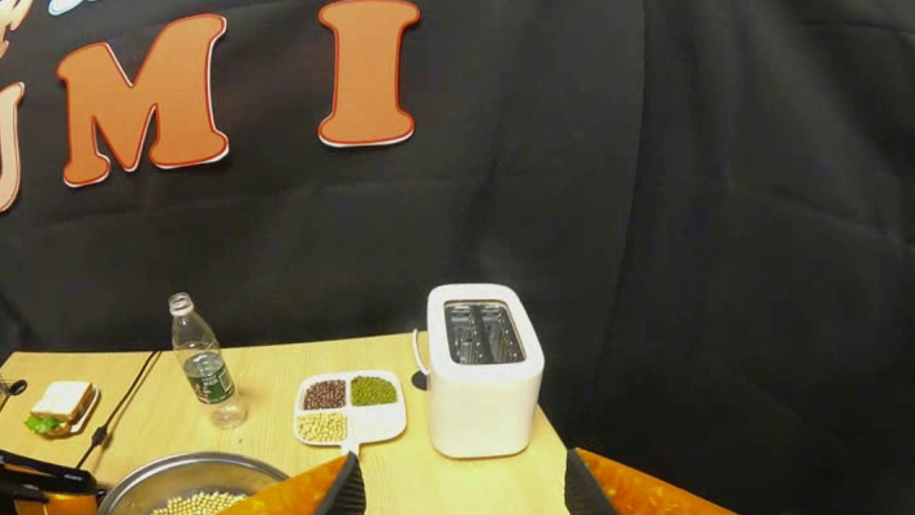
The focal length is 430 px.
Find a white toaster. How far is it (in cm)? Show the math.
Position in the image: (485, 345)
Opposite edges: (428, 371), (541, 369)
Apparent size = √((541 - 428)² + (371 - 369)²) = 113 px
Real size ≈ 10.6 cm
Distance = focal length · real size / apparent size = 430 · 10.6 / 113 = 40.3 cm
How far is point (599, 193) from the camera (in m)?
0.734
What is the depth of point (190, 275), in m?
0.677
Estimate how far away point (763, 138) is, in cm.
47.5
